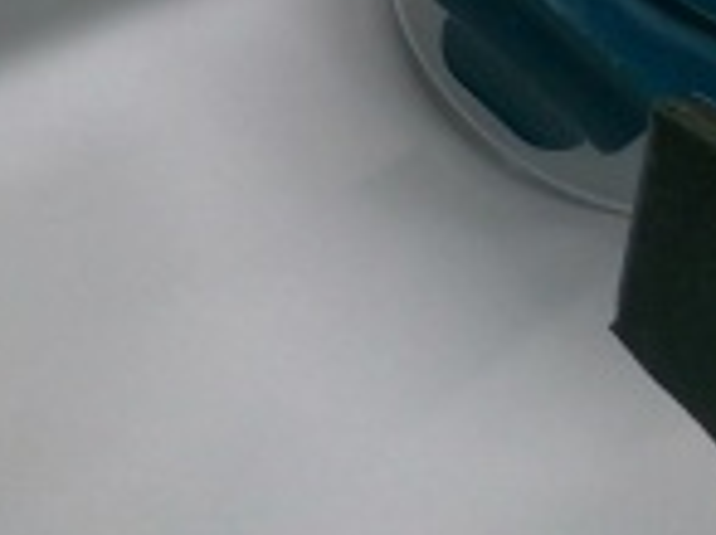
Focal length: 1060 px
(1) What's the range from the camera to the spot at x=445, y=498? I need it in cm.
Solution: 22.6 centimeters
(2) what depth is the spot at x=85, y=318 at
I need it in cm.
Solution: 21.2 centimeters
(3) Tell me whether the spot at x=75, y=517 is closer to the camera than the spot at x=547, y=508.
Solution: Yes
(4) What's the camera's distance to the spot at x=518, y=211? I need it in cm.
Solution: 26.5 centimeters
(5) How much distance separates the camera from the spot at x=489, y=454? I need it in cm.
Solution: 23.5 centimeters
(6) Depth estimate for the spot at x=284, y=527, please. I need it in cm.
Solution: 21.1 centimeters
